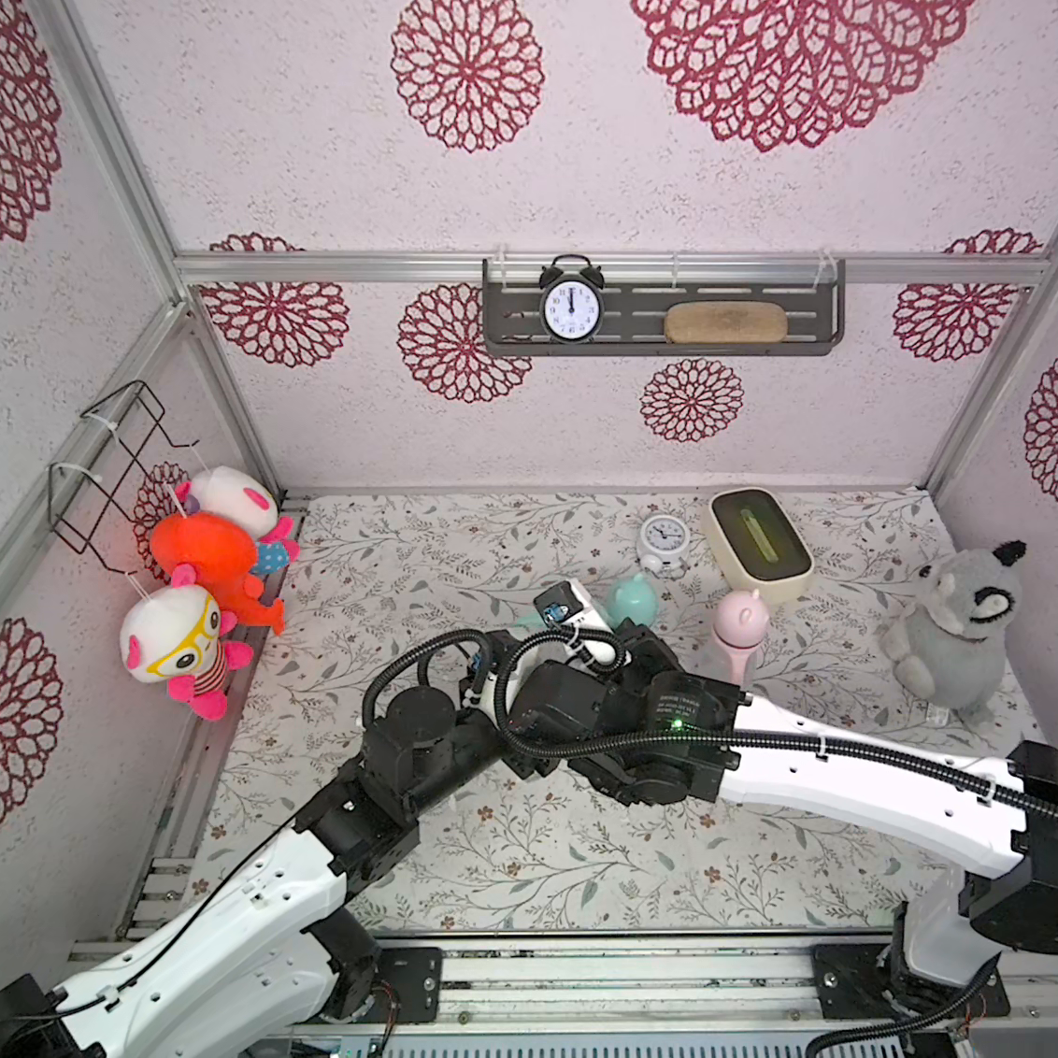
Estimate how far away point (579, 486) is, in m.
1.271
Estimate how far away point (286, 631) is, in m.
1.064
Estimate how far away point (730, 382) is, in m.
1.119
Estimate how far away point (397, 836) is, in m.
0.574
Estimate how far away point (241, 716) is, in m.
0.968
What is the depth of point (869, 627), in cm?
106.3
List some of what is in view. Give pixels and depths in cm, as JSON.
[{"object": "white plush yellow glasses", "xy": [176, 635], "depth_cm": 81.7}, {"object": "black wire basket", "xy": [79, 501], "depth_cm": 74.5}, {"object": "black alarm clock", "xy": [572, 307], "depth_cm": 91.4}, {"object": "white pink plush top", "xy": [218, 491], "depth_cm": 95.4}, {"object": "orange red plush", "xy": [215, 546], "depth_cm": 90.9}]
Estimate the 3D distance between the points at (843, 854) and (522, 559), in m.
0.620
